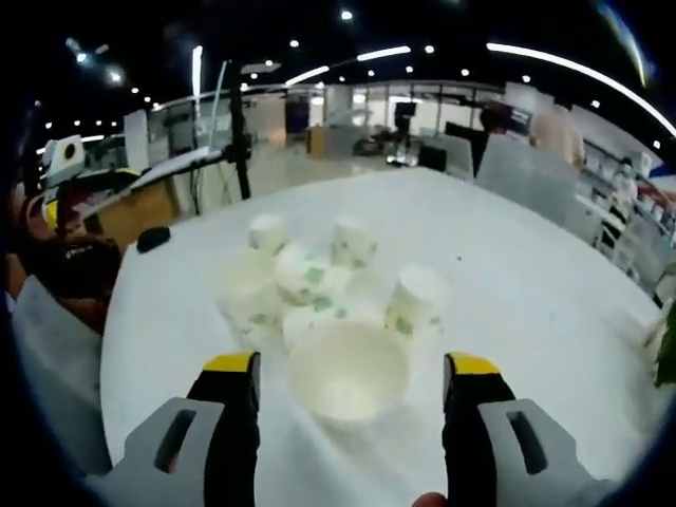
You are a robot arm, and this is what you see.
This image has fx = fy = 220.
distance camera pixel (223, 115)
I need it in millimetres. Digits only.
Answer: 4200
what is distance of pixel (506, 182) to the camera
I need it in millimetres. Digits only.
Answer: 713
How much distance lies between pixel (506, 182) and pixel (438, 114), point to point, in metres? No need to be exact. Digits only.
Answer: 5.29
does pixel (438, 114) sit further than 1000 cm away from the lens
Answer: No.
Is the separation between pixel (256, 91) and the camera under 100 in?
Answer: No.
